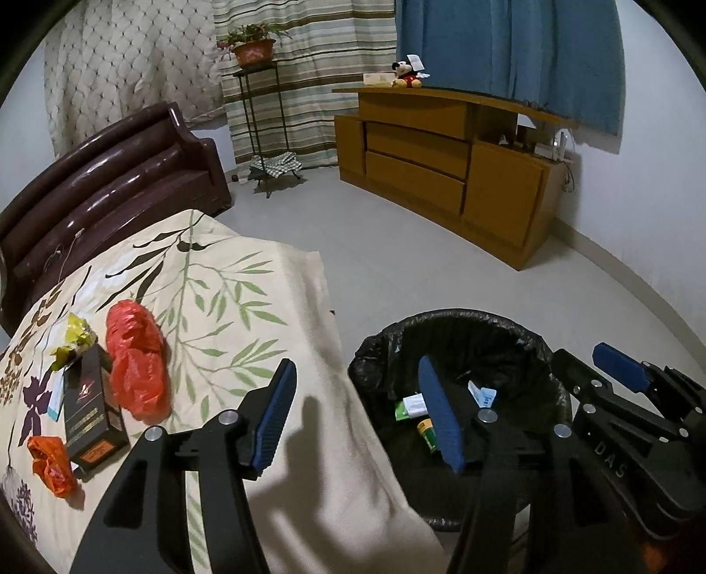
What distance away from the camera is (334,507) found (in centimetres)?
9.4

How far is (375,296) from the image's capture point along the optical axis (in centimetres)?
101.5

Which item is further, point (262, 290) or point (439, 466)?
point (439, 466)

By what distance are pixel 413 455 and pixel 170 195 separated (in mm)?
1747

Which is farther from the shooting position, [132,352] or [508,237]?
[508,237]

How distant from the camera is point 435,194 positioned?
1219 millimetres

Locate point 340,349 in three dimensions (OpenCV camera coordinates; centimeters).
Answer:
(-1.2, 4.0, 20.4)

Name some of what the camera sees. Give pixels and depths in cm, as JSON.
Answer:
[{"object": "trash bin", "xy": [445, 320], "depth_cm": 31.0}, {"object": "leaf-print cloth", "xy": [246, 309], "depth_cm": 18.0}]

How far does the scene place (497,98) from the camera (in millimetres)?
1030

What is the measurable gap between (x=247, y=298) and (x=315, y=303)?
0.055 meters

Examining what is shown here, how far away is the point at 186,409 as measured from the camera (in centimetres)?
12.9

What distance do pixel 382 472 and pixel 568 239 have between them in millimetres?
1630

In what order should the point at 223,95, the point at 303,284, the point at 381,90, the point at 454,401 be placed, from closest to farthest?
the point at 454,401, the point at 303,284, the point at 381,90, the point at 223,95

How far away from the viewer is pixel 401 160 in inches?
49.88

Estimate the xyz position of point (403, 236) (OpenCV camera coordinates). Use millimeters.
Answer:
(222, -293, 1276)

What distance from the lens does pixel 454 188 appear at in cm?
110.1

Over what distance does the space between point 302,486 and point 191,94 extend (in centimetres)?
251.6

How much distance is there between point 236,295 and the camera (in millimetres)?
192
